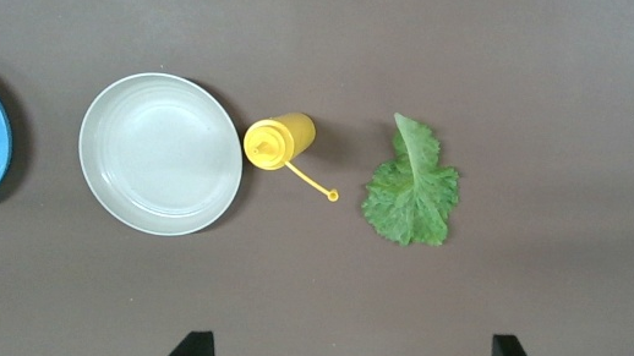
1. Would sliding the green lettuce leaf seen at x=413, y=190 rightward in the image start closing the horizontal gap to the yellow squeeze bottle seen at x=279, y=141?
no
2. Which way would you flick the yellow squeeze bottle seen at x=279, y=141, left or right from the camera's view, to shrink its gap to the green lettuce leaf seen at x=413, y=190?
right
